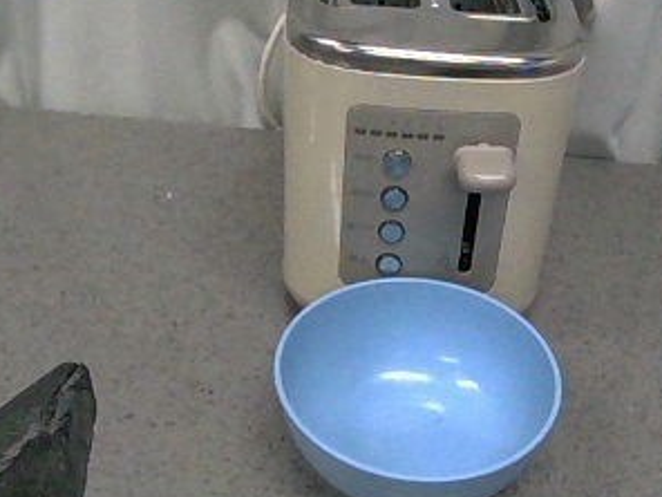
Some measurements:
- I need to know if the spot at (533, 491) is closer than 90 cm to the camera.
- yes
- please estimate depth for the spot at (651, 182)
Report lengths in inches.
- 27.5 in
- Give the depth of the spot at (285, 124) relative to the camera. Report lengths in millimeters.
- 473 mm
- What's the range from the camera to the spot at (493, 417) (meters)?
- 0.454 m
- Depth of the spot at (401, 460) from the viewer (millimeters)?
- 441 mm
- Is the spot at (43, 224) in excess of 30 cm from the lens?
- yes
